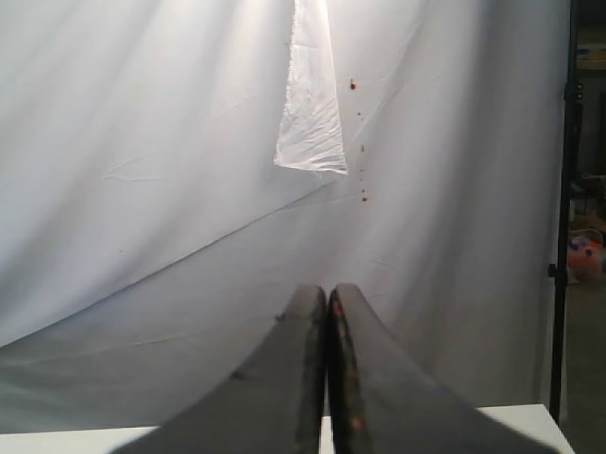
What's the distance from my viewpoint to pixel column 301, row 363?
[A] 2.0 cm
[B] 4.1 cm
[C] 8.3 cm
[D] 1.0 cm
C
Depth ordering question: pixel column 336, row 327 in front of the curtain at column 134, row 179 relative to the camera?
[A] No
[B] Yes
B
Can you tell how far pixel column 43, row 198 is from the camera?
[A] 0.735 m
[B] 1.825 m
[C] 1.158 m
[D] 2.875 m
C
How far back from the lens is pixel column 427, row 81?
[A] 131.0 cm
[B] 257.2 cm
A
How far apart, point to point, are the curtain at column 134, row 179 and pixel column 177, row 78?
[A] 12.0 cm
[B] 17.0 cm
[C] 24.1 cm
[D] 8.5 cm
C
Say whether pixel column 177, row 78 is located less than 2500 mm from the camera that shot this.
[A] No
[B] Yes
B
